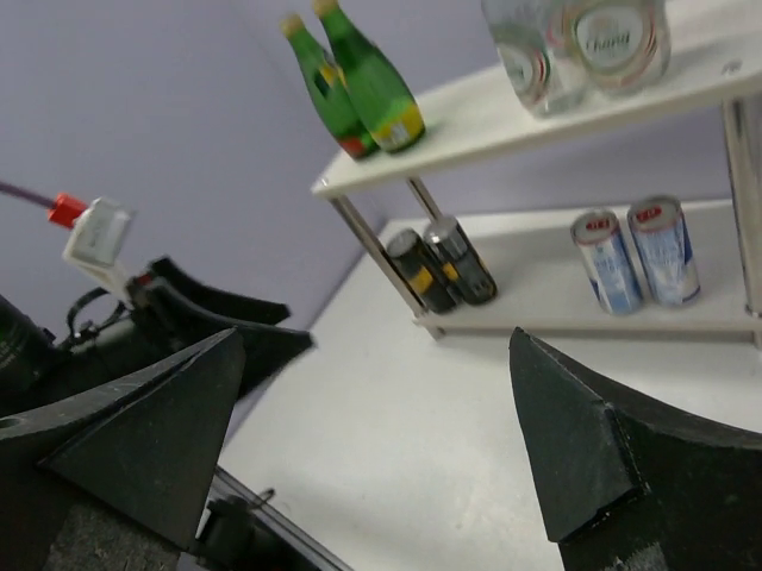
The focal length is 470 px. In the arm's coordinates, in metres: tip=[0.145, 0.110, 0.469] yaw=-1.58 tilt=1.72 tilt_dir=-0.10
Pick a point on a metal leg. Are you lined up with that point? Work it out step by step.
Metal leg: pixel (742, 113)
Going straight down, the gripper lands: below the picture
Offset right in the picture ≈ 0.220 m
Offset up in the picture ≈ 0.254 m
Picture right, in the arm's axes = (cos(yaw), sin(yaw)) = (cos(-1.58), sin(-1.58)) = (-0.009, -1.000)
Picture up, in the arm's axes = (-sin(yaw), cos(yaw)) = (1.000, -0.009)
Move = offset right * picture right + offset up * picture up = 0.220 * (-0.009, -1.000) + 0.254 * (1.000, -0.009) = (0.252, -0.222) m
Target = tip + move = (0.145, 0.110) + (0.252, -0.222) = (0.397, -0.112) m
Distance to move = sqrt(0.252^2 + (-0.222)^2) = 0.336 m
Lined up (within 0.02 m)? 0.336 >= 0.02, so no
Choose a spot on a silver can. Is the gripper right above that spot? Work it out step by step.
Silver can: pixel (597, 231)
Going straight down, the gripper lands: below the picture
Offset right in the picture ≈ 0.101 m
Offset up in the picture ≈ 0.333 m
Picture right, in the arm's axes = (cos(yaw), sin(yaw)) = (cos(-1.58), sin(-1.58)) = (-0.009, -1.000)
Picture up, in the arm's axes = (-sin(yaw), cos(yaw)) = (1.000, -0.009)
Move = offset right * picture right + offset up * picture up = 0.101 * (-0.009, -1.000) + 0.333 * (1.000, -0.009) = (0.332, -0.104) m
Target = tip + move = (0.145, 0.110) + (0.332, -0.104) = (0.477, 0.006) m
Distance to move = sqrt(0.332^2 + (-0.104)^2) = 0.348 m
Lined up (within 0.02 m)? 0.348 >= 0.02, so no
